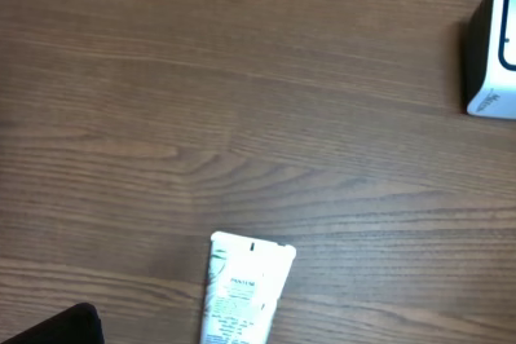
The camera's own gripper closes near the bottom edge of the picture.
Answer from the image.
tool tip to the cream tube, distance please
Answer in inches. 11.2 inches
